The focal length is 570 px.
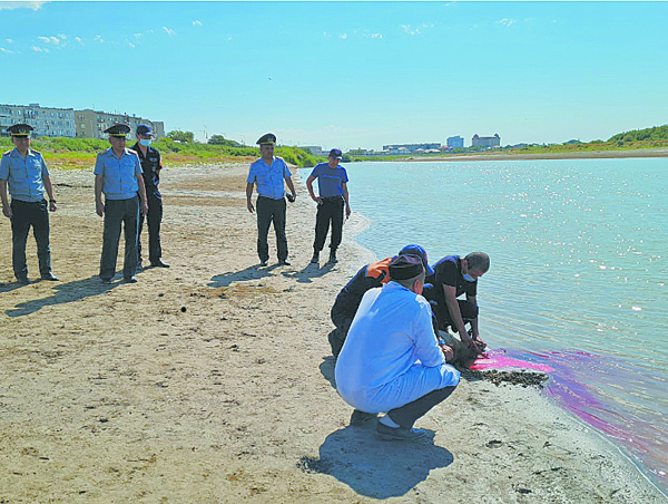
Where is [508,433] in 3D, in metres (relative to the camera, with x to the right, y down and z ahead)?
(1.25, 1.30, 4.11)

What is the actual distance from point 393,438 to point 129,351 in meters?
2.73

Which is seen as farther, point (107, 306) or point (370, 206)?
point (370, 206)

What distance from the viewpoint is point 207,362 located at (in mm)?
5094

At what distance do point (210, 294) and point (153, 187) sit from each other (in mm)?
2399

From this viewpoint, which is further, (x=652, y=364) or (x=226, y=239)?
(x=226, y=239)

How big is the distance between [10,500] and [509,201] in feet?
94.7

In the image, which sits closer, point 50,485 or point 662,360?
point 50,485

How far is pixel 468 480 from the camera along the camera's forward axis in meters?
3.44

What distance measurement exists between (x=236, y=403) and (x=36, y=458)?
1.39m

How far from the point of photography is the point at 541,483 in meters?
3.45

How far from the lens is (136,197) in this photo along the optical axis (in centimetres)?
793

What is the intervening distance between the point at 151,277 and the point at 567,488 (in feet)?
21.1

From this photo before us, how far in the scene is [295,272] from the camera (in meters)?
9.17

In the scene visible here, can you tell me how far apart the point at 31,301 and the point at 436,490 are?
547 centimetres

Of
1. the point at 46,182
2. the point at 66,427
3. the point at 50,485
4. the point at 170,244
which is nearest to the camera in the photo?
the point at 50,485

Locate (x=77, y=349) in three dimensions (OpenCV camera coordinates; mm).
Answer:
(-2370, 900, 5270)

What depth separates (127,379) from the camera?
4.64 metres

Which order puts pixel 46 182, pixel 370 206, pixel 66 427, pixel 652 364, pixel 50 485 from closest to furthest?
pixel 50 485 → pixel 66 427 → pixel 652 364 → pixel 46 182 → pixel 370 206

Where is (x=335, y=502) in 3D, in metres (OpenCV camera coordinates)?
(0.01, 1.37, 3.12)

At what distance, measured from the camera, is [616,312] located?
7.99 metres

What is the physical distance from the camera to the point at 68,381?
14.9 ft

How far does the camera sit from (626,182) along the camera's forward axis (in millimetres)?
43531
